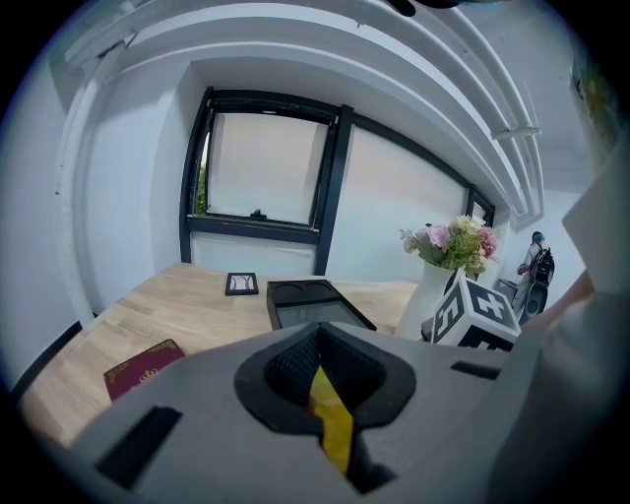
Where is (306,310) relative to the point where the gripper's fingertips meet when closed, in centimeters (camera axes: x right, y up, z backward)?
(-3.2, -9.4, -24.1)

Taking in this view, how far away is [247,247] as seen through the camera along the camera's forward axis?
0.919 metres

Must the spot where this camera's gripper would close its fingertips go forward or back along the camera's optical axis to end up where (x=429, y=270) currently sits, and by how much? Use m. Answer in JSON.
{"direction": "forward", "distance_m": 0.193}

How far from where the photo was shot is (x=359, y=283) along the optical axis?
28.18 inches

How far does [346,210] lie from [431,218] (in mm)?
926

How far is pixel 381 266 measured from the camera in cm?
120.0

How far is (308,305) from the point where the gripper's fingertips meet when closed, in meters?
0.279

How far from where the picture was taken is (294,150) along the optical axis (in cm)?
89.5

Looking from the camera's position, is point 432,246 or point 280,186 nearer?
point 432,246

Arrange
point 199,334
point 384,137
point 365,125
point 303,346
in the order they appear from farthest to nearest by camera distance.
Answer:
point 384,137 → point 365,125 → point 199,334 → point 303,346

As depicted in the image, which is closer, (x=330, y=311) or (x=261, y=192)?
(x=330, y=311)

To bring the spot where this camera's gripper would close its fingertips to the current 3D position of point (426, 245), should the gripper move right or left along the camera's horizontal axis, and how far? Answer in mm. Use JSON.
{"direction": "right", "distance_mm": 244}

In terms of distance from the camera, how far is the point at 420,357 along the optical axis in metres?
0.049

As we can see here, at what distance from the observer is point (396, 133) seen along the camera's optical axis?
0.885 meters

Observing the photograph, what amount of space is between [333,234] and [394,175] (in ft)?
2.264

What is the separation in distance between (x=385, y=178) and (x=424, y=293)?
3.270 feet

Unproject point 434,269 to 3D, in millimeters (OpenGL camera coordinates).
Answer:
(274, -42, -291)

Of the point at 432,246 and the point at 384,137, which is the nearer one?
the point at 432,246

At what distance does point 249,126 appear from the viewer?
773mm

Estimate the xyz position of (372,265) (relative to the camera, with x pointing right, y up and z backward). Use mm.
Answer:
(461, -118, -1177)

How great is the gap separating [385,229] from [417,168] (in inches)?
25.26

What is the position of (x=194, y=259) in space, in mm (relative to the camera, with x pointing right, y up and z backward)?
(-847, -58, -862)

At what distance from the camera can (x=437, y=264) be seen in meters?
0.287

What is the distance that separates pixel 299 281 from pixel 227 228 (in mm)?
650

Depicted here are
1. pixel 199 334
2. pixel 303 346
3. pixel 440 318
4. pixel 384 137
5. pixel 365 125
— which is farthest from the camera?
pixel 384 137

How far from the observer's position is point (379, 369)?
0.164ft

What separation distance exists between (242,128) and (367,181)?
0.949m
